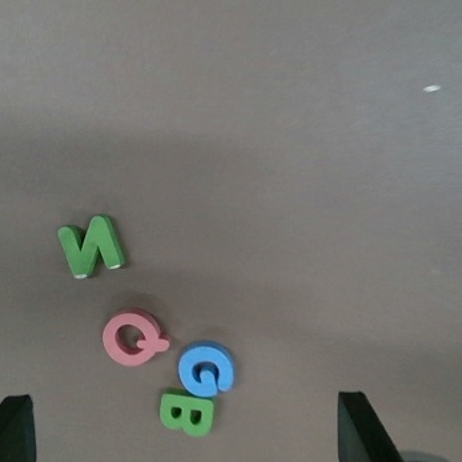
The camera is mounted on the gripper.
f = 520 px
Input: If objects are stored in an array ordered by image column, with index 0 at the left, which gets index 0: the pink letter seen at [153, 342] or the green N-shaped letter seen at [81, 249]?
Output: The green N-shaped letter.
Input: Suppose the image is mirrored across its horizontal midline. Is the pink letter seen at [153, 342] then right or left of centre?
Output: Left.
